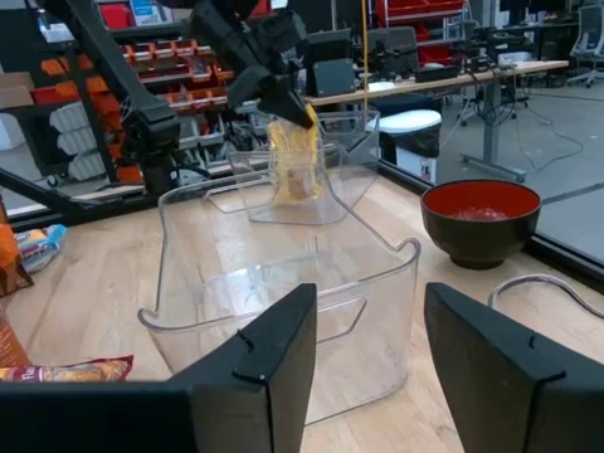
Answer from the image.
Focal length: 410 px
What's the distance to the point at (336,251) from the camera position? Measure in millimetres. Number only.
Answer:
483
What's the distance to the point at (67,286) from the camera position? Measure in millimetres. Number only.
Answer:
502
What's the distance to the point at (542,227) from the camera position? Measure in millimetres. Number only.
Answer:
2062
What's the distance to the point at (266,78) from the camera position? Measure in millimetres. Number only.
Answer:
506
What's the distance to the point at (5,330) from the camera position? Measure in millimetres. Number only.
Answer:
326
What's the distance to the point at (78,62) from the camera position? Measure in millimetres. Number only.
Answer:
2281
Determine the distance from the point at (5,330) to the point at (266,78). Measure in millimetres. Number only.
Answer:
367
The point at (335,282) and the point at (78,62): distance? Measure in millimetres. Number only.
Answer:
2427
